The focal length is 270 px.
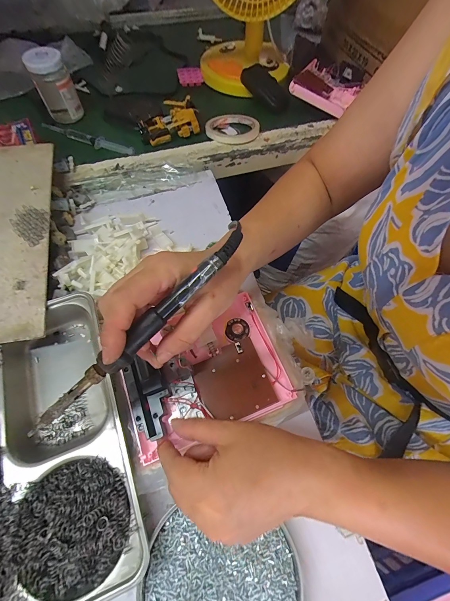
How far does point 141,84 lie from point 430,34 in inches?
24.92

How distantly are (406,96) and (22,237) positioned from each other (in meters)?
0.431

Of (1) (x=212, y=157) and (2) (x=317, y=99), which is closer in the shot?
(1) (x=212, y=157)

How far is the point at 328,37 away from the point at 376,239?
65.9cm

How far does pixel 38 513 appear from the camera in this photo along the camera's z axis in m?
0.224

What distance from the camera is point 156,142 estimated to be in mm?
499

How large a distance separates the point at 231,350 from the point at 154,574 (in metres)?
0.204

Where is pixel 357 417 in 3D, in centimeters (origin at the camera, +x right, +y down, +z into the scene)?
(18.0, 15.8, 37.1)

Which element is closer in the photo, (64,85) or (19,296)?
(19,296)

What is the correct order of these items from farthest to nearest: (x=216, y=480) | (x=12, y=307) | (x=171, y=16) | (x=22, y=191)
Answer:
(x=171, y=16), (x=22, y=191), (x=12, y=307), (x=216, y=480)

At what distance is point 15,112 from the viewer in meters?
0.551

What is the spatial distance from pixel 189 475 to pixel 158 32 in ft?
3.251

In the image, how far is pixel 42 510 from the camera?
8.87 inches

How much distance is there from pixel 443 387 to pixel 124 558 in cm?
29.9

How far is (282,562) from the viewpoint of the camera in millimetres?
241

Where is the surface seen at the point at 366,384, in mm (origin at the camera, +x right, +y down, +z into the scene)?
(194, 115, 374)

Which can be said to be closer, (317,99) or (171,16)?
(317,99)

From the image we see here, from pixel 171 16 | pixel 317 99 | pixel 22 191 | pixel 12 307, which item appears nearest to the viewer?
pixel 12 307

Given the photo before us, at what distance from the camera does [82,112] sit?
0.549 meters

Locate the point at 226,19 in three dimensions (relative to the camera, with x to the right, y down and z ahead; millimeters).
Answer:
(4, -726, 708)

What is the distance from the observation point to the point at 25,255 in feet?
1.107

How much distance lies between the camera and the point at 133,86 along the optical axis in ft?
2.022

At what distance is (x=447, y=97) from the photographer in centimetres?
19.5
